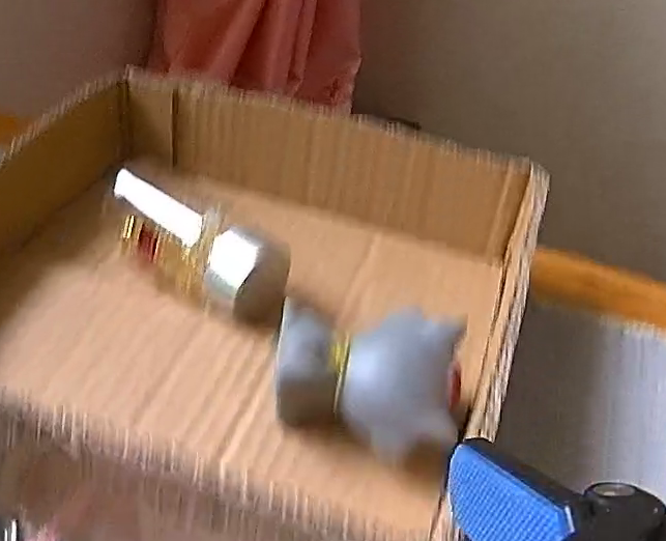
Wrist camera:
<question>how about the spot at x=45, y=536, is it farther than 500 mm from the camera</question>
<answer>No</answer>
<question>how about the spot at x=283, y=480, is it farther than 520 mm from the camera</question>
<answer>No</answer>
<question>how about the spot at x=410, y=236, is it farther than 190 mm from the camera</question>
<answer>Yes</answer>
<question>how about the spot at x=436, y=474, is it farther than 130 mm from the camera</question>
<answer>Yes</answer>
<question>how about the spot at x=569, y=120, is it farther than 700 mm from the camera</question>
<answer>Yes</answer>
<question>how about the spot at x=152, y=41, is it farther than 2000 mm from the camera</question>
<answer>No</answer>
